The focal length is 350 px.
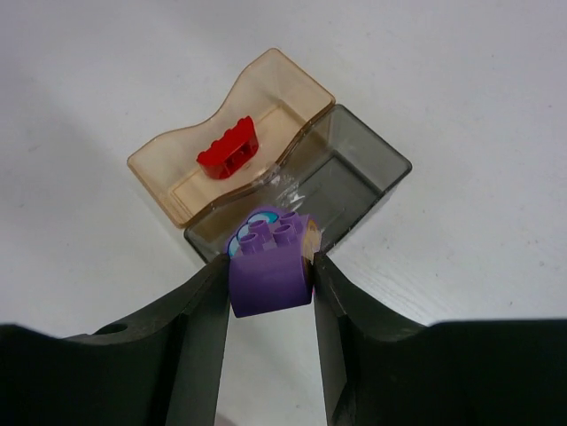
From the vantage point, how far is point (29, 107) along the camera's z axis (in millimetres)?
386

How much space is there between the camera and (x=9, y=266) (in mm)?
328

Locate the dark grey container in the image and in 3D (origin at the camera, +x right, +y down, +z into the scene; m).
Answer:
(372,169), at (0.076, -0.039, 0.304)

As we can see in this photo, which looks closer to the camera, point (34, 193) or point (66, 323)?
point (66, 323)

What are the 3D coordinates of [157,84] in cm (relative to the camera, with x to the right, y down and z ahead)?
(-14.0, -14.3, 38.0)

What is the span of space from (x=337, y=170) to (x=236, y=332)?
0.553ft

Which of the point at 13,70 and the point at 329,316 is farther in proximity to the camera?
the point at 13,70

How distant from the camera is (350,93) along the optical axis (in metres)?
0.355

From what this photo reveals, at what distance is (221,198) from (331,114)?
0.363 ft

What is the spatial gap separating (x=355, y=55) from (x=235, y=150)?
17.5cm

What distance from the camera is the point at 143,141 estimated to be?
1.178 feet

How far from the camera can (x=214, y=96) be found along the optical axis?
1.209 feet

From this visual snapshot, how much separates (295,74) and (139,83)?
0.191 metres

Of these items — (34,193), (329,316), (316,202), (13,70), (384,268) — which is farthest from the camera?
(13,70)

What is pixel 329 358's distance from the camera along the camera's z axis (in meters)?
0.091

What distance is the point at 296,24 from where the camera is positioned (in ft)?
1.280

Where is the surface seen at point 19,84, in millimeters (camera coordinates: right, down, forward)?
(-305, -150, 398)

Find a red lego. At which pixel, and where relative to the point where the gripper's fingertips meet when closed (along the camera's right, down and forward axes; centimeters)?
(229,149), offset (-4.4, -7.7, 15.9)

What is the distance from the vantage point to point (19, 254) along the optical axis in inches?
13.04

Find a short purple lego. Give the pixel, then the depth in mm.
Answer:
(270, 282), 128 mm

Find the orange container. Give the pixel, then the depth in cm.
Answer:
(173, 169), 32.7 cm
